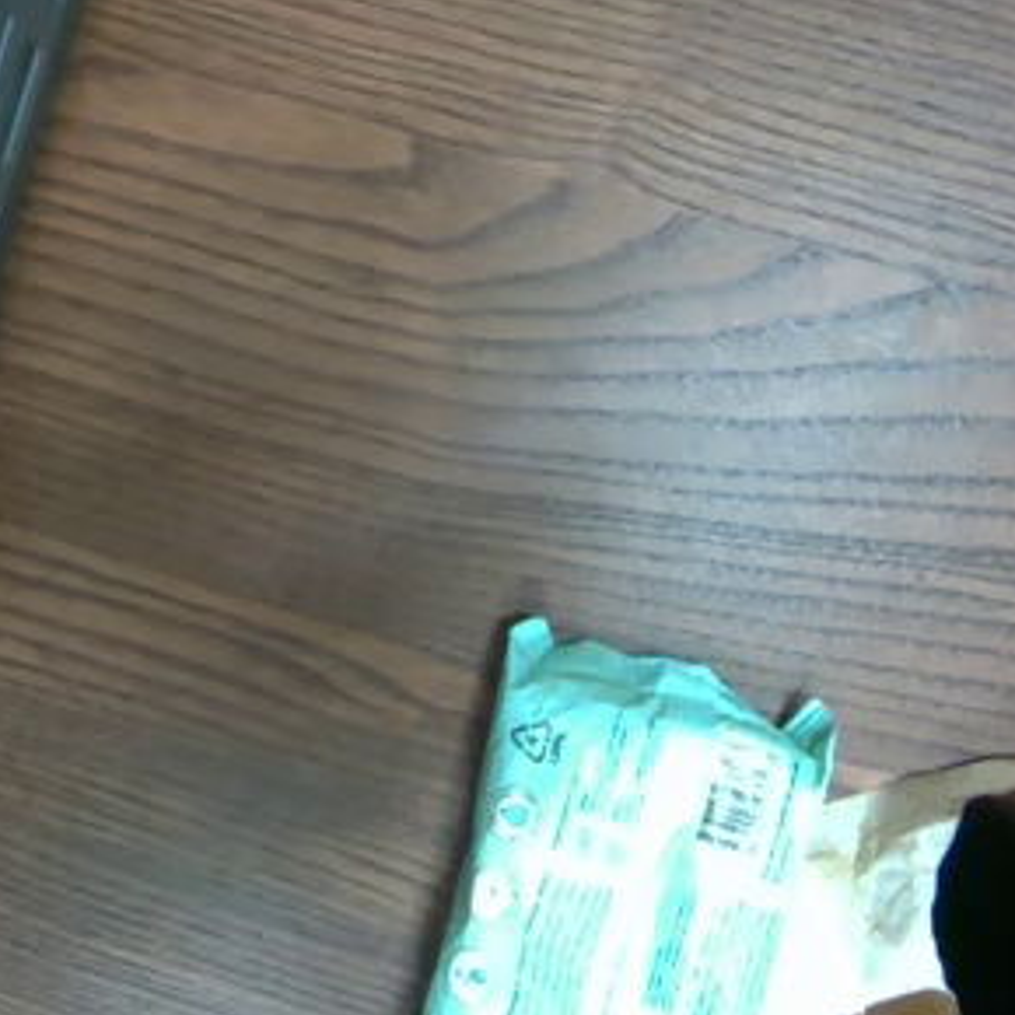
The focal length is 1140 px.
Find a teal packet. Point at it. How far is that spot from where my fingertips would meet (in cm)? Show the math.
Where the fingertips would meet: pixel (366, 849), depth ≈ 9.5 cm
Teal packet: pixel (649, 796), depth ≈ 25.7 cm
Ahead = object depth − fingertip depth = 25.7 − 9.5 = 16.2 cm
Right of the fingertips ≈ 6.2 cm
Down from the fingertips ≈ 4.5 cm
Distance = √(ahead² + right² + down²) = √(16.2² + 6.2² + 4.5²) = 17.9 cm
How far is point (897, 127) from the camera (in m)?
0.27
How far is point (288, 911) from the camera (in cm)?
28.8
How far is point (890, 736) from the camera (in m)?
0.28
